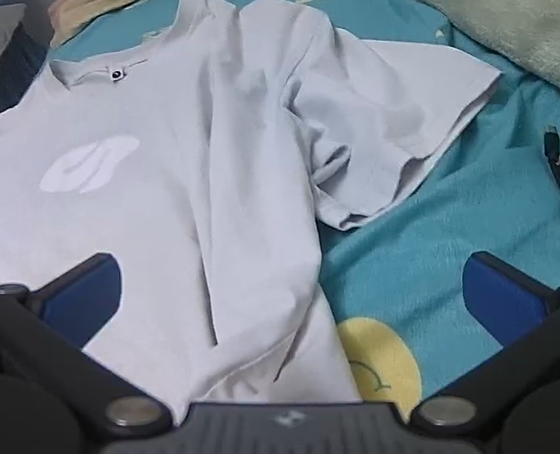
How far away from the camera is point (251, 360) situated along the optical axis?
22.4cm

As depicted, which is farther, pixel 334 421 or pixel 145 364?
pixel 145 364

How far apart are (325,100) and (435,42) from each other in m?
0.117

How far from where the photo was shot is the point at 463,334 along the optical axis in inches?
9.15

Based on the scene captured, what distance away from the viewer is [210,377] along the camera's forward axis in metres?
0.226

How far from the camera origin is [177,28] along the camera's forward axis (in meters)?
0.511

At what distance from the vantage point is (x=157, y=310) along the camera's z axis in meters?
0.279

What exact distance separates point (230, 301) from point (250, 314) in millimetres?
17

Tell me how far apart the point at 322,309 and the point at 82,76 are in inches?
16.99

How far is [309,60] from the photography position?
385 mm

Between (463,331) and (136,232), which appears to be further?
(136,232)

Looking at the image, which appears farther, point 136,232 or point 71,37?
point 71,37

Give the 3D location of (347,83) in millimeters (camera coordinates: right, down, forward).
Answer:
(48, -102, 369)

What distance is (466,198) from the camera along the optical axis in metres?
0.278

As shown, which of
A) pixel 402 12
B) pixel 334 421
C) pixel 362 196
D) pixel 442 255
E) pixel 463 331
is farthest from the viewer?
pixel 402 12

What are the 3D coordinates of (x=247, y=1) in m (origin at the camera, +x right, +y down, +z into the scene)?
(-0.037, -0.251, 0.558)

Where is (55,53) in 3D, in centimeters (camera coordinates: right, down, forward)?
(-33.5, -24.5, 71.1)

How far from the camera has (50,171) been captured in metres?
0.417

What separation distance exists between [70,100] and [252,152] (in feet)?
0.922

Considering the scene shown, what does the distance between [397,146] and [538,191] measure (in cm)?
8.6

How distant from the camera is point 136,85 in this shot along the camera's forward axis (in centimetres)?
46.8

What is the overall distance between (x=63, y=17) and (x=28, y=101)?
0.235 m

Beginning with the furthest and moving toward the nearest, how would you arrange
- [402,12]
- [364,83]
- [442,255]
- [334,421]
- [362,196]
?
[402,12]
[364,83]
[362,196]
[442,255]
[334,421]
